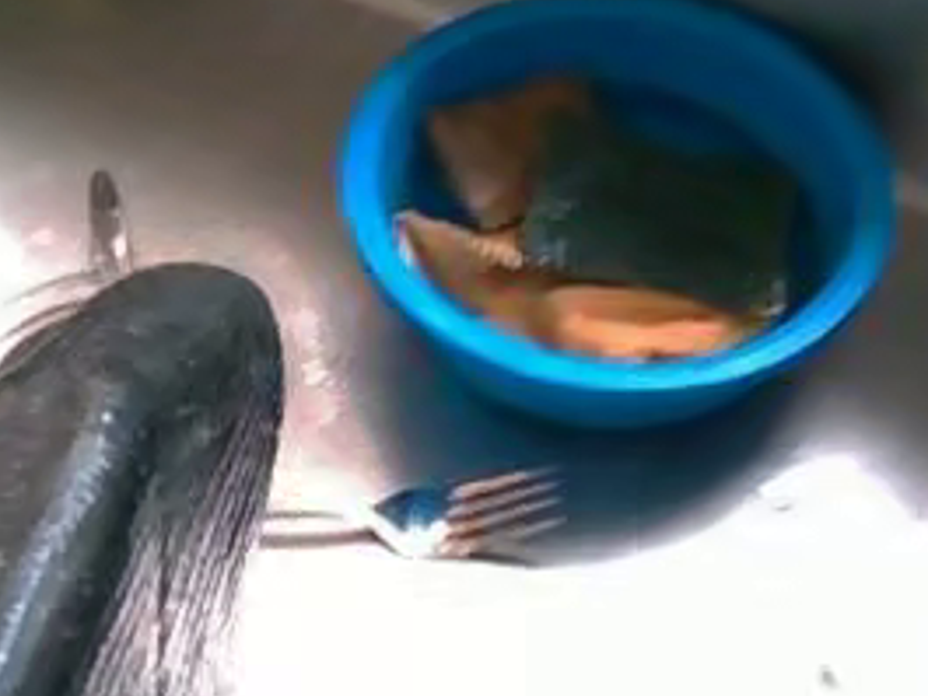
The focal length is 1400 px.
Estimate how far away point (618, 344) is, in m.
0.39
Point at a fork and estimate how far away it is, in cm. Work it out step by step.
Position in the image: (474, 519)
Opposite edges: (307, 545), (563, 502)
Apparent size = sqrt((563 - 307)^2 + (545 - 502)^2) = 260 px
Physical size: about 7.0 cm
Depth = focal length * physical size / apparent size = 1400 * 7.0 / 260 = 37.7 cm
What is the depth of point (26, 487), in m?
0.07
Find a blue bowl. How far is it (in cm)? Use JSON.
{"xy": [691, 75], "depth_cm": 42.9}
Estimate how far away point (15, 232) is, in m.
0.45
